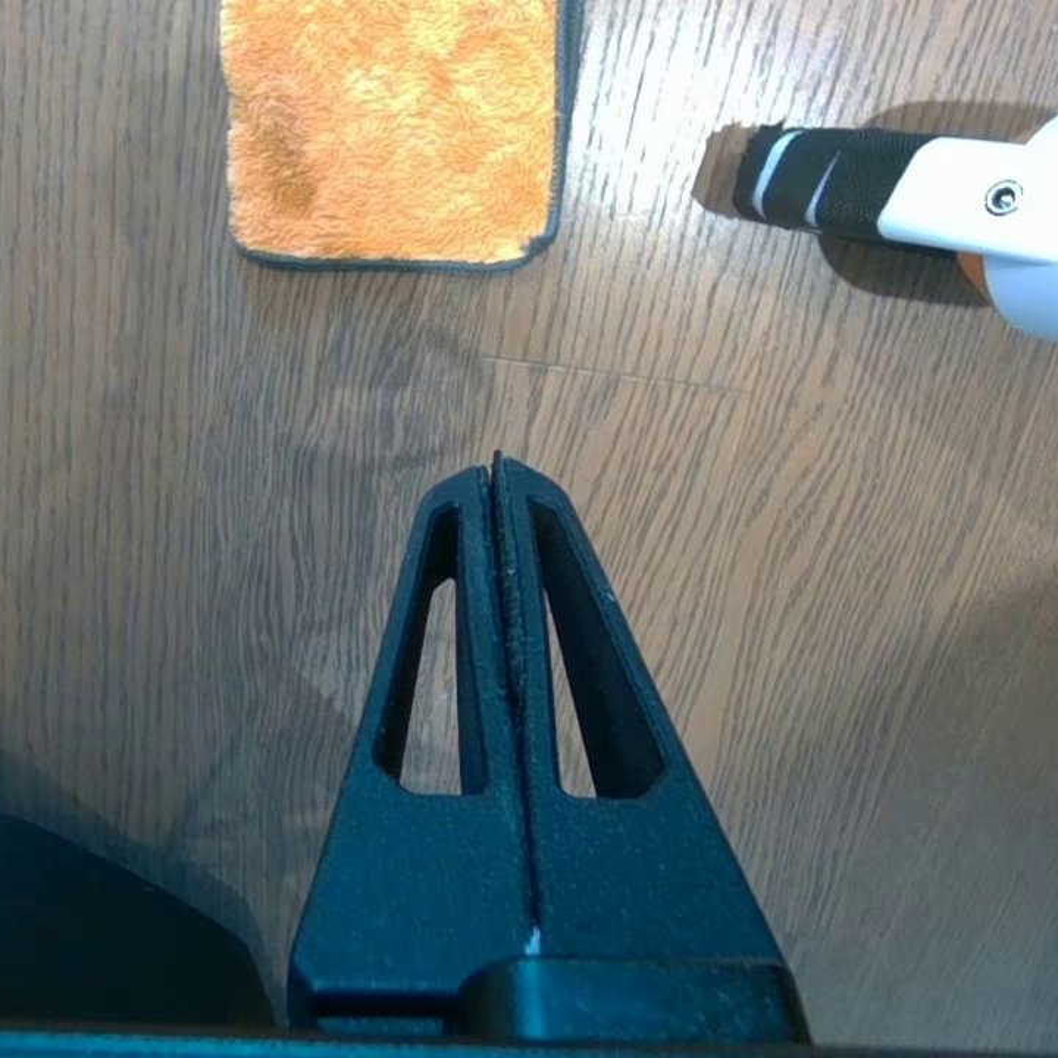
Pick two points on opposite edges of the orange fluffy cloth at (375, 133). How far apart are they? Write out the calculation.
Physical size ≈ 13.9 cm
Edge pixels: (228, 133), (563, 133)
Size in pixels = 563 - 228 = 335 px
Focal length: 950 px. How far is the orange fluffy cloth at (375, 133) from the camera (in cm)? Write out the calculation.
Distance from the camera = focal length * physical size / size in pixels = 950 * 13.9 / 335 = 39.4 cm
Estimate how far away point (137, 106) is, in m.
0.398
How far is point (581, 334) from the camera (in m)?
0.424
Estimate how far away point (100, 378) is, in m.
0.441
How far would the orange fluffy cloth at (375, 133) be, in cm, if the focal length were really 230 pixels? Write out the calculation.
Distance from the camera = focal length * physical size / size in pixels = 230 * 13.9 / 335 = 9.5 cm
